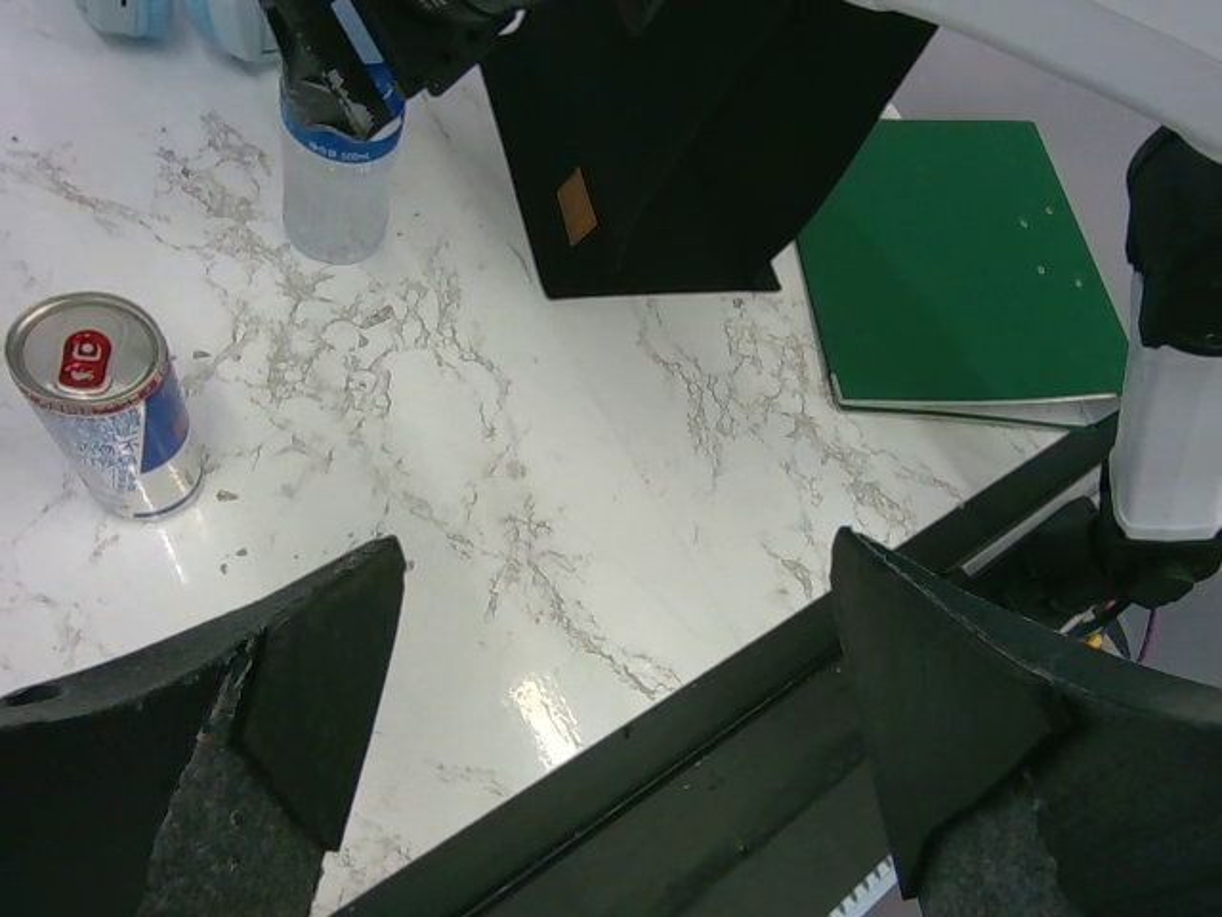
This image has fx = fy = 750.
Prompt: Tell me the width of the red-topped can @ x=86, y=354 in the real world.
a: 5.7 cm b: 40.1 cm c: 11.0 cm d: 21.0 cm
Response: a

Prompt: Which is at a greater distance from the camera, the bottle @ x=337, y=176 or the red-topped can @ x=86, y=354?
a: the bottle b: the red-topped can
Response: a

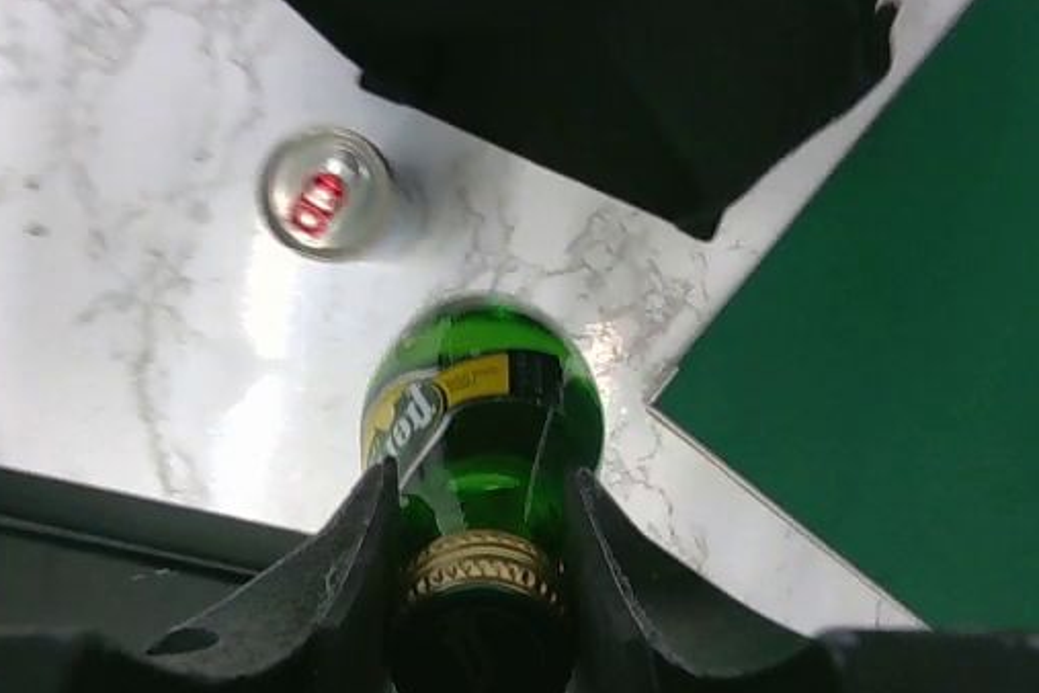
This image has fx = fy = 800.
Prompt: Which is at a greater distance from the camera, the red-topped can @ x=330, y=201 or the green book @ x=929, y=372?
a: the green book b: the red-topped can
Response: a

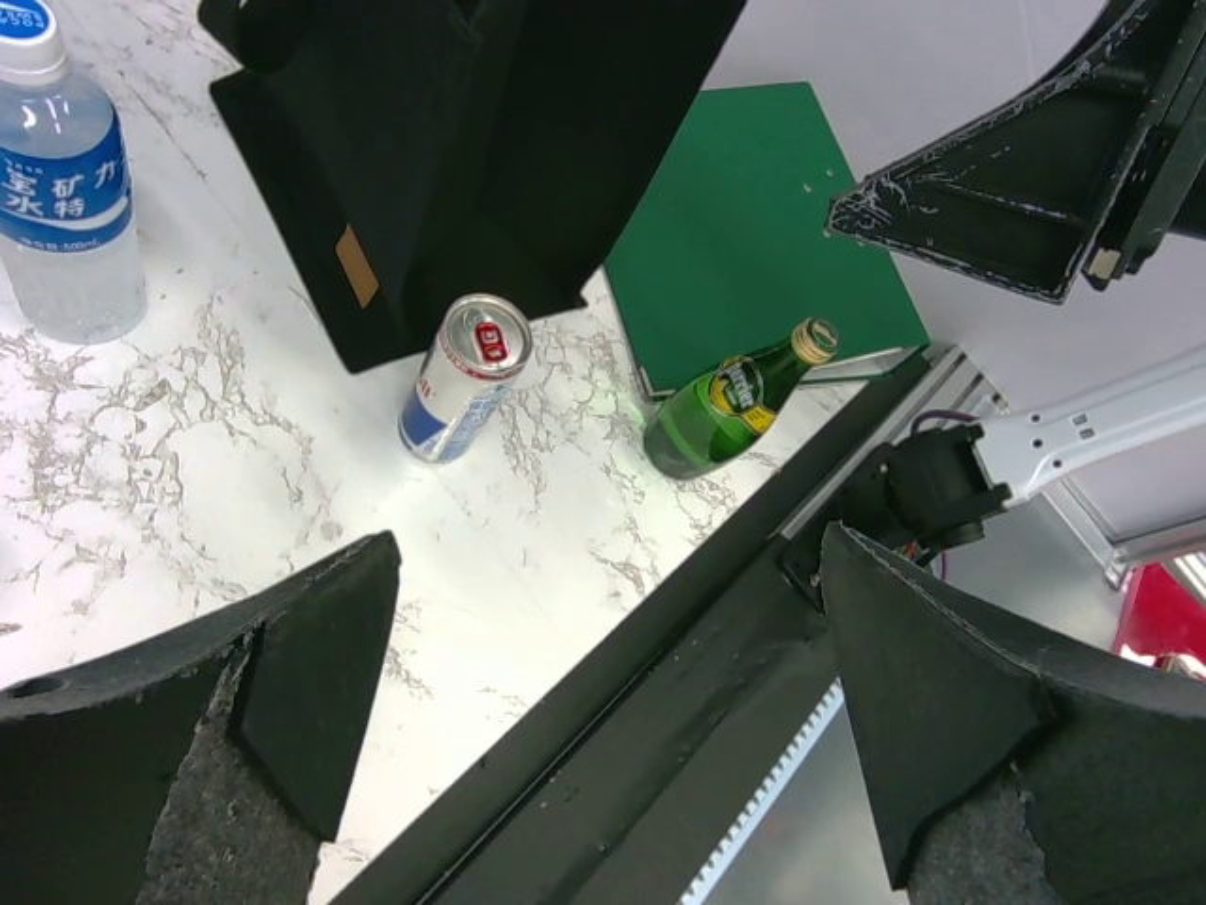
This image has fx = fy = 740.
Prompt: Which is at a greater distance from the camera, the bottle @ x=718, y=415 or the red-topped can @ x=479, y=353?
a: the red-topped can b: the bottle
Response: b

